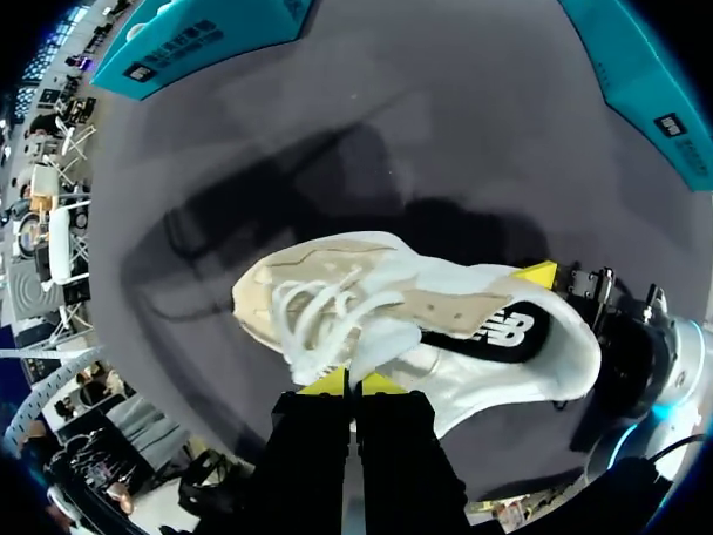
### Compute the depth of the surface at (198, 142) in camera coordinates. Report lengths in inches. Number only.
9.4

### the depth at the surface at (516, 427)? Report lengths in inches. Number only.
8.4

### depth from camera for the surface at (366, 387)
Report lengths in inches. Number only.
3.7

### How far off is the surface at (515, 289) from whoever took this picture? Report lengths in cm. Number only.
12.5

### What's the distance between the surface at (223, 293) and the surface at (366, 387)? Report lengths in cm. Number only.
22.8

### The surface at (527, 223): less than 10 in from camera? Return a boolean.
true

